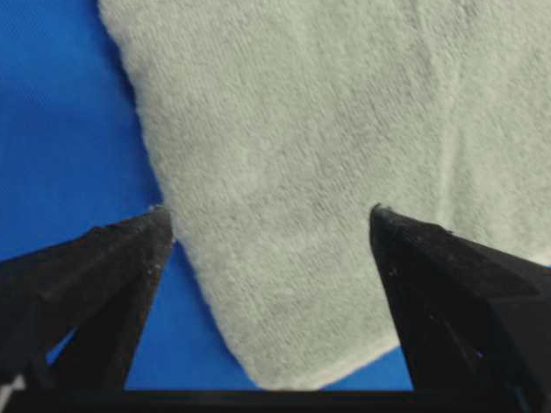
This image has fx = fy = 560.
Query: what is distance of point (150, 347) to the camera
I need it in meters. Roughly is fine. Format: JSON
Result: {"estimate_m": 0.27}
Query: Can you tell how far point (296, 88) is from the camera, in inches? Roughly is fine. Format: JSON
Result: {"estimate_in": 10}
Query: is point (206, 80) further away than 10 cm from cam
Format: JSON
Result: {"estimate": true}
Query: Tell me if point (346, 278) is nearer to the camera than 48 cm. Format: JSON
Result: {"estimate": true}
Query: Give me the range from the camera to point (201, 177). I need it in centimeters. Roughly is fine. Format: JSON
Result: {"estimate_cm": 26}
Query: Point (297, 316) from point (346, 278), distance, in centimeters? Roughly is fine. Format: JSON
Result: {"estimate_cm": 3}
